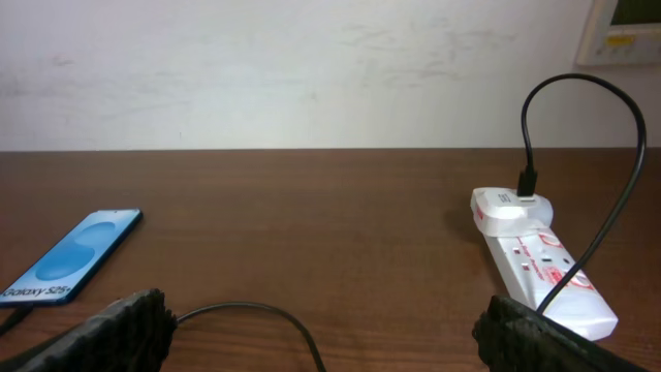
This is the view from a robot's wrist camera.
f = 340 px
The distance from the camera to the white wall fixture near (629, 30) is 48.0 centimeters.
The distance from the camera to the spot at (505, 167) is 53.4 centimeters.
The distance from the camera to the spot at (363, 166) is 55.8 centimeters.
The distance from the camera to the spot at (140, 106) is 62.8 centimeters.
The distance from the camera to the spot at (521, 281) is 29.1 centimeters.
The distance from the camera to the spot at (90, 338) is 6.6 centimeters.
